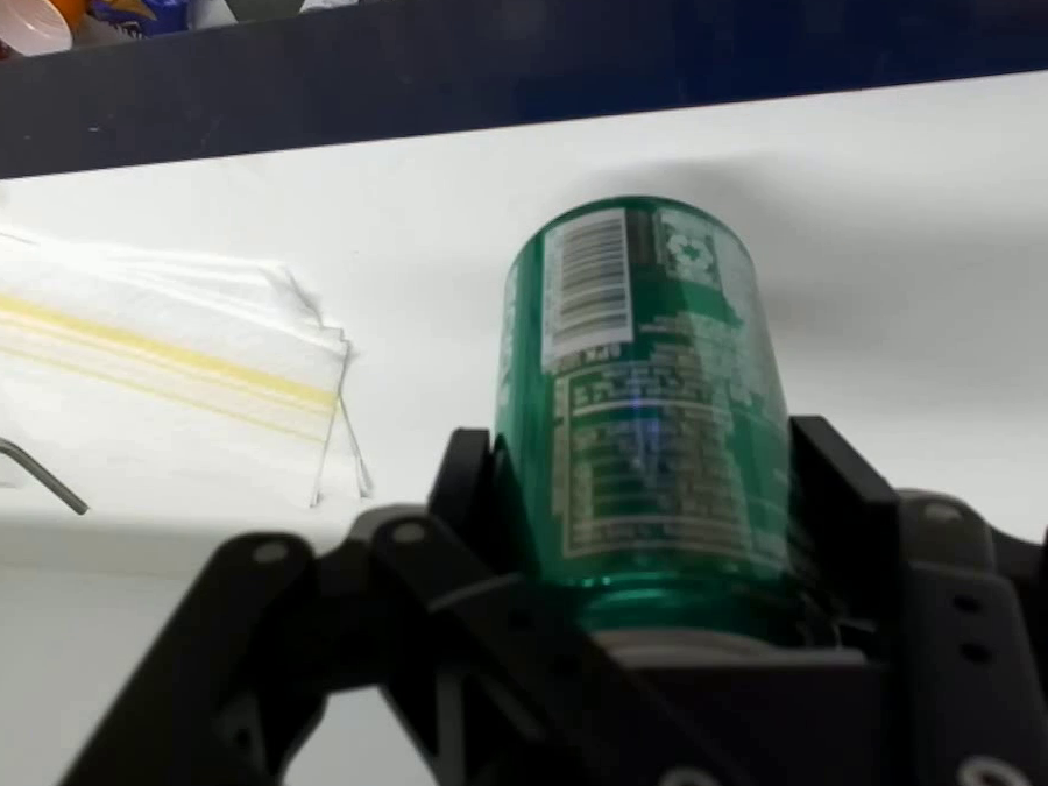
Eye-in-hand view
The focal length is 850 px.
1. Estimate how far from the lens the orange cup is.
87.7 cm
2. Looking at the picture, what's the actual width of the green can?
5.0 cm
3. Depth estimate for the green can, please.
13.0 cm
